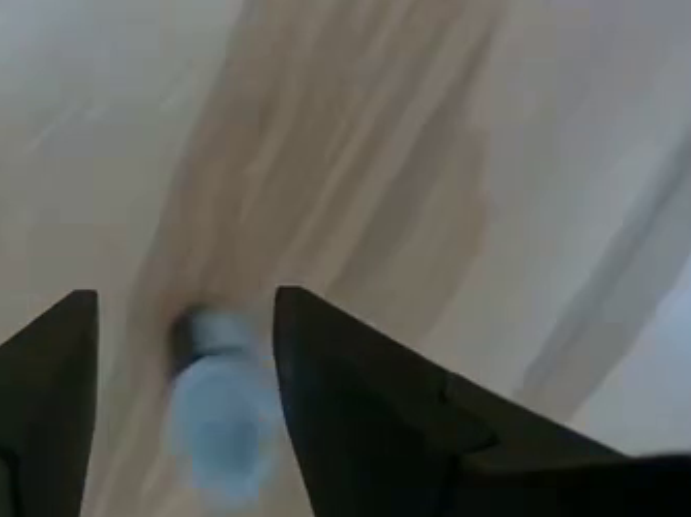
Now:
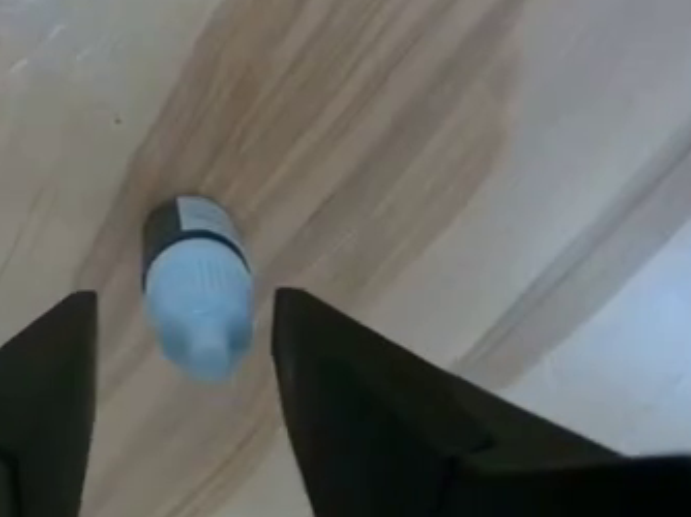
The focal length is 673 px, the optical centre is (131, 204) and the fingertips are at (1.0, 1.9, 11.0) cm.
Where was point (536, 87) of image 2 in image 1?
[505, 157]
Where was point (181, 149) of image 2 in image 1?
[180, 271]
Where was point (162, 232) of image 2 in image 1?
[178, 351]
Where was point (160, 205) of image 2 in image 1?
[171, 326]
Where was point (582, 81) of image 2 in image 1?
[545, 144]
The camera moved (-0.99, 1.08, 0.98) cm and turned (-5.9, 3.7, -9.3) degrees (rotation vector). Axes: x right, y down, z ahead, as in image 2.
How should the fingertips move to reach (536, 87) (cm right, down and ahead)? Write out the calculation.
In image 1: (505, 157)
Lens distortion: small
Without the rotation = (505, 157) rotated by (5.9, -3.7, 9.3) degrees = (461, 146)
Parallax in x = 461 - 536 = -75 px
Pixels from centre = 461 - 131 = 330 px
Depth = (focal length × move right - pixels from centre × move ahead) / parallax = (673 × (-0.99) - 330 × 0.98) / (-75) = (-666.27 - 323.4) / (-75) = -989.67 / (-75) = 13.2 cm
Right of the camera = (x - centre x) × depth / focal length = (536 - 131) × 13.2 / 673 = 7.9 cm
Down from the camera = (y - centre y) × depth / focal length = (87 - 204) × 13.2 / 673 = -2.3 cm
Offset = (right, down, depth) - fingertips = (7.9, -2.3, 13.2) - (1.0, 1.9, 11.0) = (6.9, -4.2, 2.2) cm
Is that point where the fingertips would close? no
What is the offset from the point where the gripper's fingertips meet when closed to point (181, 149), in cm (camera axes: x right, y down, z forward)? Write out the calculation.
In image 1: (180, 271)
Lens distortion: small
Without the rotation = (180, 271) rotated by (5.9, -3.7, 9.3) degrees = (131, 205)
Parallax in y = 205 - 149 = 56 px
Pixels from centre = 205 - 204 = 1 px
Depth = (focal length × move down - pixels from centre × move ahead) / parallax = (673 × 1.08 - 1 × 0.98) / 56 = (726.84 - 0.98) / 56 = 725.86 / 56 = 13.0 cm
Right of the camera = (x - centre x) × depth / focal length = (181 - 131) × 13.0 / 673 = 1.0 cm
Down from the camera = (y - centre y) × depth / focal length = (149 - 204) × 13.0 / 673 = -1.1 cm
Offset = (right, down, depth) - fingertips = (1.0, -1.1, 13.0) - (1.0, 1.9, 11.0) = (0.0, -3.0, 2.0) cm
Is that point where the fingertips would close? no
